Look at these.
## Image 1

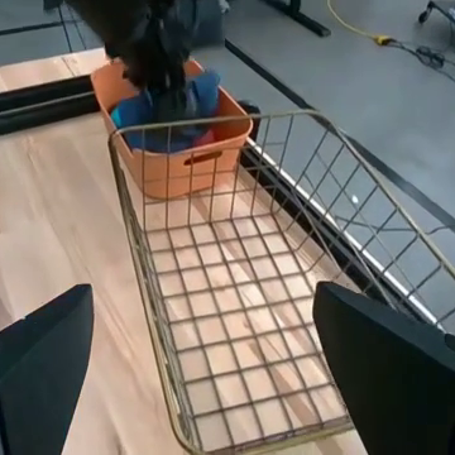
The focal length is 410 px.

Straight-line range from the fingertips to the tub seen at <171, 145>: 363 mm.
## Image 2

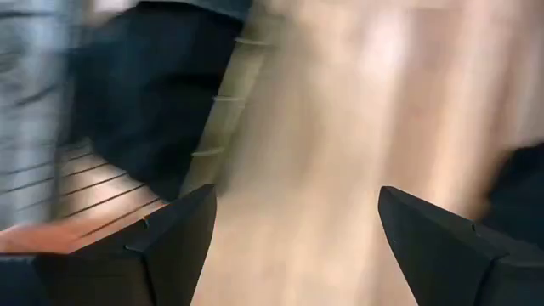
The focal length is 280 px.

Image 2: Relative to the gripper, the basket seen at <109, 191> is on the left.
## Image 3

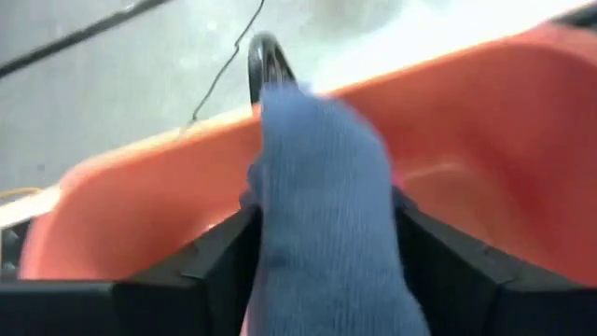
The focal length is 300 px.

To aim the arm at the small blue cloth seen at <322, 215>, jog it 4 mm to the left and 17 mm up.
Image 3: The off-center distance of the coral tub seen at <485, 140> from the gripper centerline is 70 mm to the right.
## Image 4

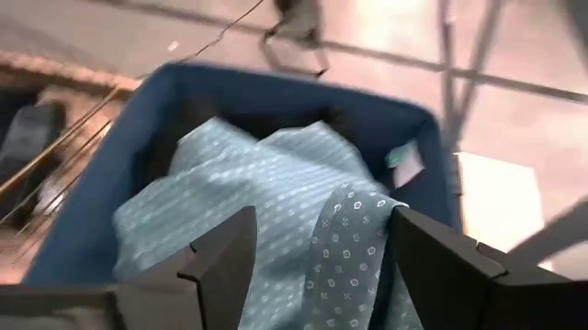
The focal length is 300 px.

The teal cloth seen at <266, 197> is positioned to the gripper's left.
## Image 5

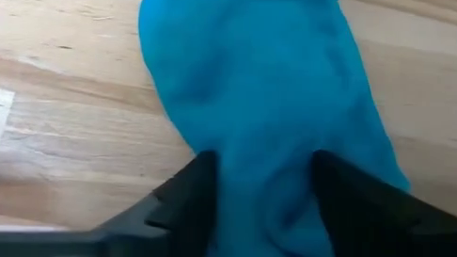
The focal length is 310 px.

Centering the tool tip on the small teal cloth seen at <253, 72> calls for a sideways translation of 6 mm to the left.
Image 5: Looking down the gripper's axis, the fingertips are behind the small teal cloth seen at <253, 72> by 11 mm.
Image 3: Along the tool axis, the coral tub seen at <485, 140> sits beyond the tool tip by 30 mm.
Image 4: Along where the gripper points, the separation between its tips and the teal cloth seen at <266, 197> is 84 mm.
